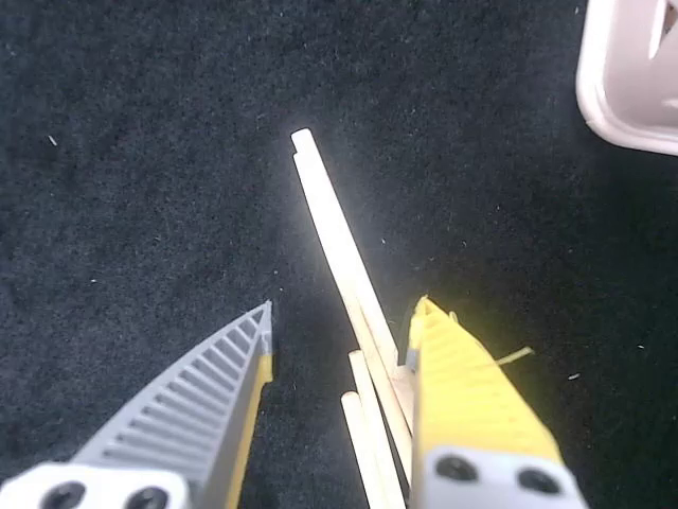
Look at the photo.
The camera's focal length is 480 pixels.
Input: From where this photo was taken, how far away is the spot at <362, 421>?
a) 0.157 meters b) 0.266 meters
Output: a)
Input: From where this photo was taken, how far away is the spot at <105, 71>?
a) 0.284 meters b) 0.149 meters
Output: b)
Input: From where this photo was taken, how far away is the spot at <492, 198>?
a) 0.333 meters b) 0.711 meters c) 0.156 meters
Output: c)
